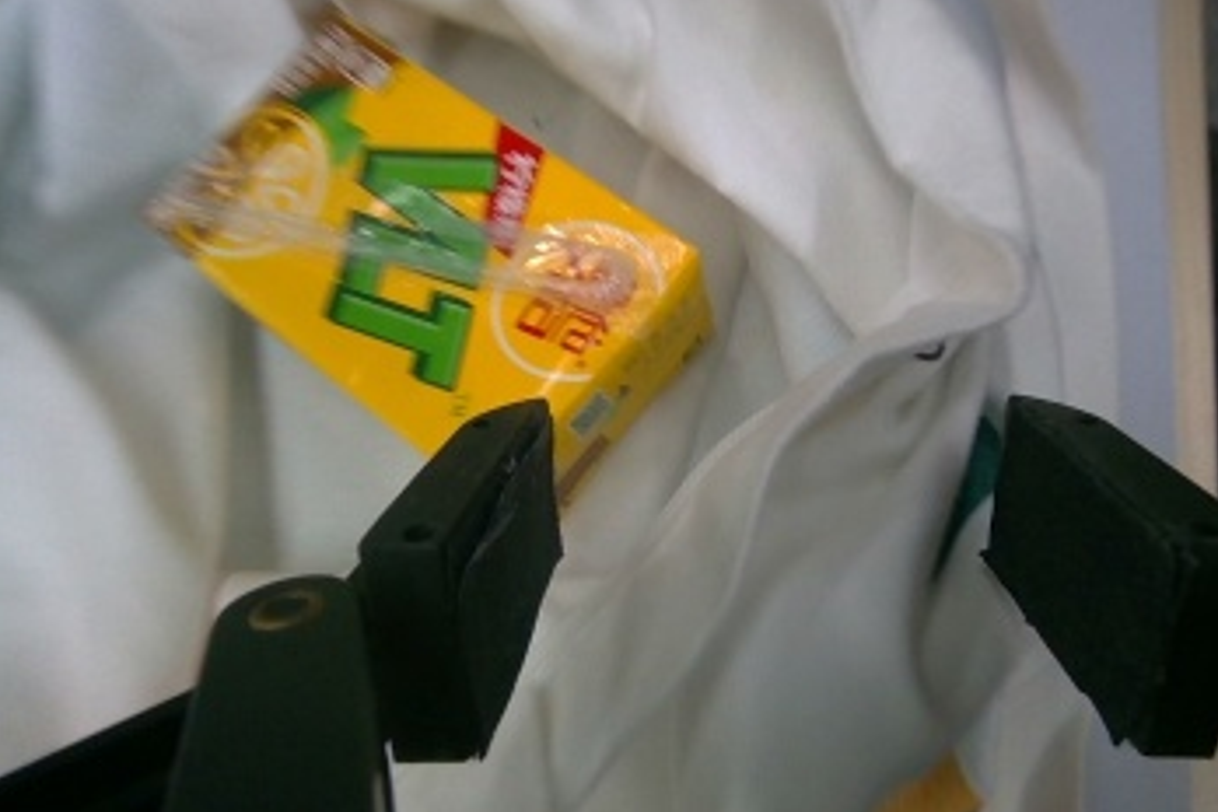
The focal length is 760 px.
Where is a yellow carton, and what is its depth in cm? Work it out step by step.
Position in the image: (372, 166)
Edges: (256, 109), (637, 412)
Size in pixels = √((637 - 256)² + (412 - 109)²) = 487 px
True size ≈ 10.7 cm
Distance = focal length · true size / size in pixels = 760 · 10.7 / 487 = 16.7 cm
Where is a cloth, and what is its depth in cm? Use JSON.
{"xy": [834, 124], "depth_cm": 17.7}
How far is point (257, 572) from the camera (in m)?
0.176
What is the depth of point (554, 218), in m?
0.155
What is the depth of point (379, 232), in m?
0.156
